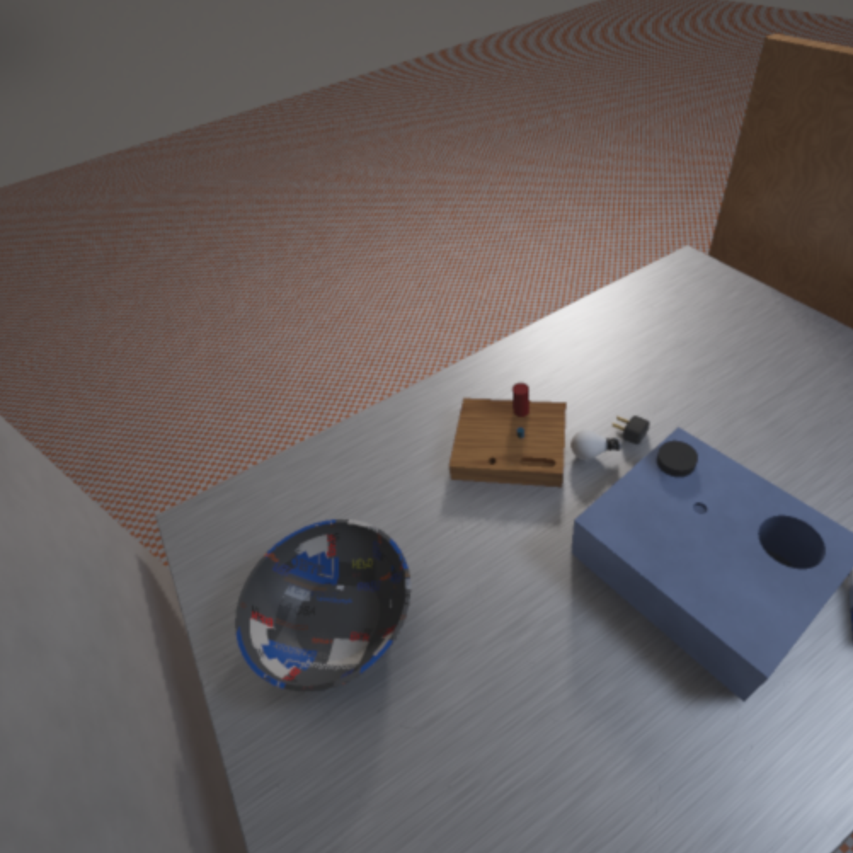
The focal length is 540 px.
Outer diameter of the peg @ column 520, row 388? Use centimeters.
2.1 cm

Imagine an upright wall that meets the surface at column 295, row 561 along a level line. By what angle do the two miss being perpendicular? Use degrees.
53°

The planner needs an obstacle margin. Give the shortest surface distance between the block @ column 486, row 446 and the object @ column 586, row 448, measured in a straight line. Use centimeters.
0.6 cm

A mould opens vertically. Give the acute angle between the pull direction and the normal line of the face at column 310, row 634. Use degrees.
0°

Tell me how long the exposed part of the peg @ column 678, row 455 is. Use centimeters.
1.2 cm

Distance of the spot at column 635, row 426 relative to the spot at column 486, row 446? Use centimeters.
18.0 cm

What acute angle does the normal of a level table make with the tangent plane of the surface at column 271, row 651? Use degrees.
39°

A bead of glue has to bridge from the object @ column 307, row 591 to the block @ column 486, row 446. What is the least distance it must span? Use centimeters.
11.7 cm

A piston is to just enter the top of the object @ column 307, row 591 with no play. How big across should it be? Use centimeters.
15.9 cm

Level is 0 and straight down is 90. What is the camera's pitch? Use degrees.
48°

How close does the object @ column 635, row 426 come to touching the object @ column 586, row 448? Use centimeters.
1.4 cm

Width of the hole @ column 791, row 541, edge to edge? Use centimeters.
5.4 cm

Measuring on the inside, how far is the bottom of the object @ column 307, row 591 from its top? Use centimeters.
4.9 cm

